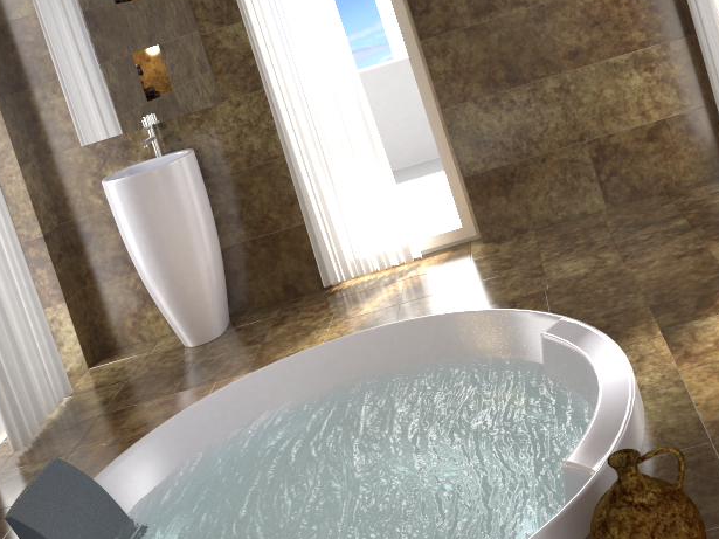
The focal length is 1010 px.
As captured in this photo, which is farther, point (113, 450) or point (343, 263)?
point (343, 263)

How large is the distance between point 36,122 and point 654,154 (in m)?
3.13

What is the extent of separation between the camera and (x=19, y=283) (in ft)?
15.8

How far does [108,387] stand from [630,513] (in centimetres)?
334

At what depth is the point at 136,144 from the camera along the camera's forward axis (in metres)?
5.21

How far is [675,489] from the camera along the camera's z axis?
2166mm

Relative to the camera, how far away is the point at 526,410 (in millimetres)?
3212

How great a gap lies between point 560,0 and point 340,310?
5.96ft

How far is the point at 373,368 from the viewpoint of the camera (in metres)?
3.89

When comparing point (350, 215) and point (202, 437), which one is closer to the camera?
point (202, 437)

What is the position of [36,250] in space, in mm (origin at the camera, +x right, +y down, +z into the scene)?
(-1607, -106, 5231)

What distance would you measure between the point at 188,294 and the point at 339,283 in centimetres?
79

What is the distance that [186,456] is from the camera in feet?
12.2

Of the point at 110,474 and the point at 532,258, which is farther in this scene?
the point at 532,258

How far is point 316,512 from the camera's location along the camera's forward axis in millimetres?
3081

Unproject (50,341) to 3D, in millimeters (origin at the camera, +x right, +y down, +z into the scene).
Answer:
(-1422, 311, 4946)

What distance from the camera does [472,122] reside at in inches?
196

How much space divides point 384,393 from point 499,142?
1778mm

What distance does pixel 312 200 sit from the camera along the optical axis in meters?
5.19

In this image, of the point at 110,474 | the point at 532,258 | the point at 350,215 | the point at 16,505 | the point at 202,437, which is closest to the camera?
the point at 16,505

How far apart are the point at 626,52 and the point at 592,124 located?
0.39 metres

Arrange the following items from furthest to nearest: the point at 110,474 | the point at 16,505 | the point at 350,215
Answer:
the point at 350,215
the point at 110,474
the point at 16,505

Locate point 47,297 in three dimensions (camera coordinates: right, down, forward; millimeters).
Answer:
(-1558, 121, 5302)
